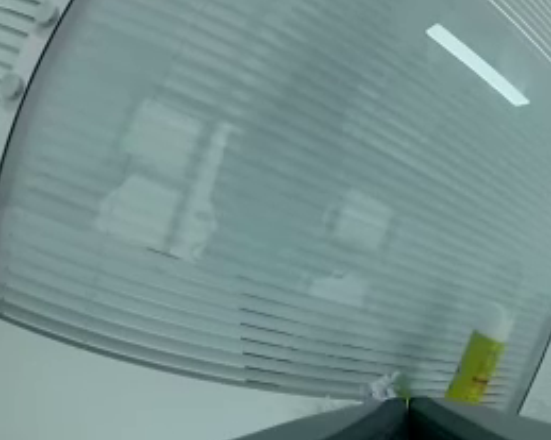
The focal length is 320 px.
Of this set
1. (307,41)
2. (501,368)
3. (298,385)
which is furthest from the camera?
(501,368)

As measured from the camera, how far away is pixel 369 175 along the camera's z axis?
470mm

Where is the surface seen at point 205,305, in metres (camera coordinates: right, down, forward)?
(-0.101, 0.116, 0.460)

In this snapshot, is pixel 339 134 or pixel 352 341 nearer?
pixel 339 134

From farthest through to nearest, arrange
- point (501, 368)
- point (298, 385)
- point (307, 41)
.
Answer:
1. point (501, 368)
2. point (298, 385)
3. point (307, 41)

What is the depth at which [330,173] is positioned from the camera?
0.46 meters

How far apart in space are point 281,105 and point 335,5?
175 millimetres

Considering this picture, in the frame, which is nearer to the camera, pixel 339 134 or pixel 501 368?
pixel 339 134

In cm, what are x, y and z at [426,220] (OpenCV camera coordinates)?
(24.5, -0.3, 48.9)

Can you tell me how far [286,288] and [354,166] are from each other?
0.672 feet

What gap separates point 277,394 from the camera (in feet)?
1.57

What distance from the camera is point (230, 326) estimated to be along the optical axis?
46.7cm

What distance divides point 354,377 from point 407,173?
36.1cm

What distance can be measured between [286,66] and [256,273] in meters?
0.29

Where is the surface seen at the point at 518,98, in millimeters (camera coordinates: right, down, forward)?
(446, -254, 485)

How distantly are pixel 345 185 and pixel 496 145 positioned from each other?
1.019 feet

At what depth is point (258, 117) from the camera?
17.44 inches

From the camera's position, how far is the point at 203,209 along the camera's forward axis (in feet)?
1.47

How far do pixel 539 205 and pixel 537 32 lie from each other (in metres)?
0.38

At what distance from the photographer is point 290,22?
431 mm

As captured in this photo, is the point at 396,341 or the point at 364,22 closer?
the point at 364,22

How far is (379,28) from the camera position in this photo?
0.45m

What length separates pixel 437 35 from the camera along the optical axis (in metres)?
0.46
